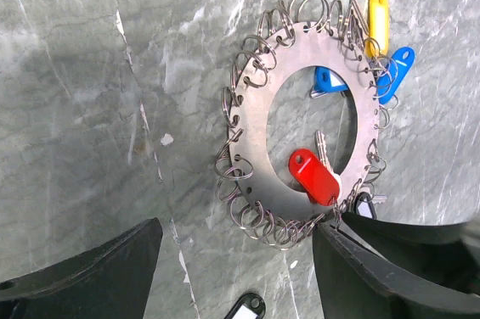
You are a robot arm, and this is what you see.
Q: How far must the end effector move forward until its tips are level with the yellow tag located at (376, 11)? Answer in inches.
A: 7.0
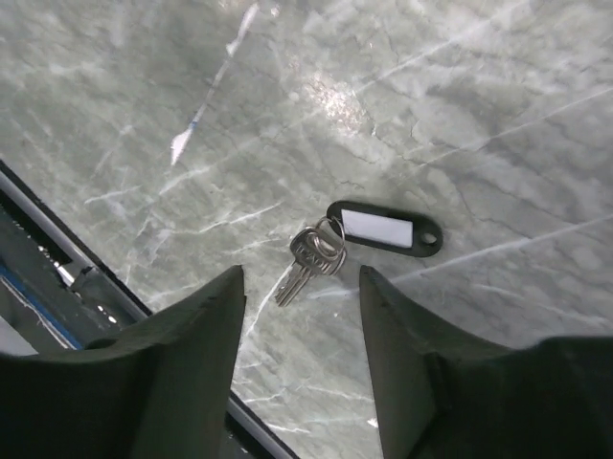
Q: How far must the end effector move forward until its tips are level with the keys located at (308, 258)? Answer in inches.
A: 0.8
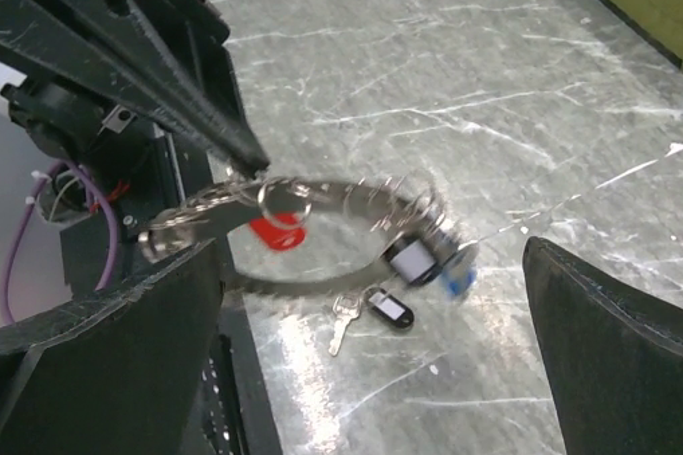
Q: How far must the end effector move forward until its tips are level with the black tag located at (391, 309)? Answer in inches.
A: 4.8
